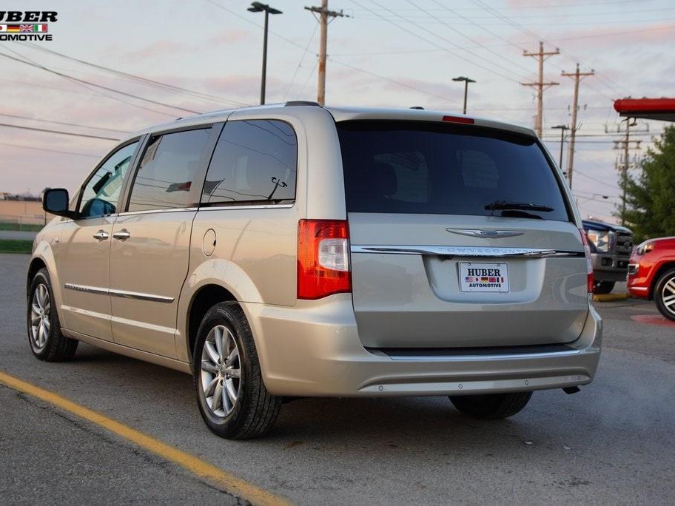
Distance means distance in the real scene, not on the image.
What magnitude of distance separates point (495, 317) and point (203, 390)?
1.77 meters

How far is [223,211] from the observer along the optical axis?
18.0ft

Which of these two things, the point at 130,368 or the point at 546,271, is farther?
the point at 130,368

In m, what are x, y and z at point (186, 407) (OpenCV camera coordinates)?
(-0.99, 1.01, 6.16)

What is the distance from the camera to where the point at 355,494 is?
433cm

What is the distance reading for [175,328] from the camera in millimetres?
5835

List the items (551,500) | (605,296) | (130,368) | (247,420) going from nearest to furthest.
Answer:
1. (551,500)
2. (247,420)
3. (130,368)
4. (605,296)

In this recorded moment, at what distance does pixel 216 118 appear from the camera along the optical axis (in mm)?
5969

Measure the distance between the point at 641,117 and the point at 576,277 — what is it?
17197 mm

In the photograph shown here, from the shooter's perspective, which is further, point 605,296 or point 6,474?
point 605,296

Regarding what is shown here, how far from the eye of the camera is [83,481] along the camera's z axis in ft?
14.3

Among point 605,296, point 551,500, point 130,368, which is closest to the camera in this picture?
point 551,500

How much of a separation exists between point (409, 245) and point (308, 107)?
3.29ft

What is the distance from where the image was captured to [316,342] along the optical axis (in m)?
4.71

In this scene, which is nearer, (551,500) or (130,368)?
(551,500)

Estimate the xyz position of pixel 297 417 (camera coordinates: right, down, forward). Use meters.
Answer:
(-0.25, 1.04, 5.91)

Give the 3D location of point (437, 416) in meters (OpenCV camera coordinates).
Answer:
(0.65, 1.07, 6.17)

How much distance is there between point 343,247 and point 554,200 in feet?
4.99

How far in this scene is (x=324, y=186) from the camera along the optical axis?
4.85 meters

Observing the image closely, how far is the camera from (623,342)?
1037 cm

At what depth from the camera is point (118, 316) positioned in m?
6.54

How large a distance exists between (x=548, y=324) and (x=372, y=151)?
1.39 meters

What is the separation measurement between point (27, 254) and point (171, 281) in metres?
25.0
